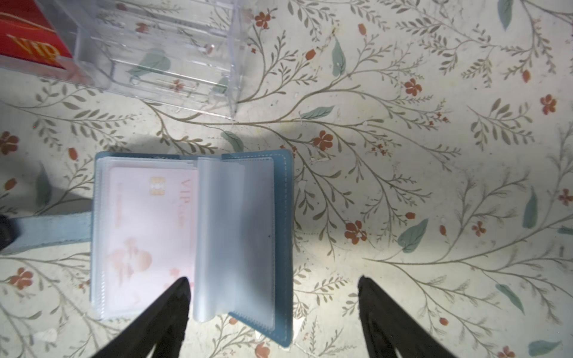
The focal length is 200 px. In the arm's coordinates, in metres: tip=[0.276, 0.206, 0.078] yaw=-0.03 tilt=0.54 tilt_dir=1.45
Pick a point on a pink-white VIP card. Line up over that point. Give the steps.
Pink-white VIP card: at (145, 223)
Where the gripper would land: (269, 247)
Offset right in the picture: about -0.082 m
Offset up in the picture: about 0.023 m
Picture right, in the arm's axes = (cos(yaw), sin(yaw)) = (cos(-0.03), sin(-0.03)) = (1.000, -0.030)
Picture up, in the arm's axes = (-sin(yaw), cos(yaw)) = (0.030, 1.000)
Move = offset right * picture right + offset up * picture up = -0.082 * (1.000, -0.030) + 0.023 * (0.030, 1.000) = (-0.081, 0.025) m
Target = tip + move = (0.276, 0.206) + (-0.081, 0.025) = (0.195, 0.231) m
Length of the move = sqrt((-0.081)^2 + 0.025^2) = 0.085 m
Already lined up (within 0.02 m)? 0.085 >= 0.02, so no
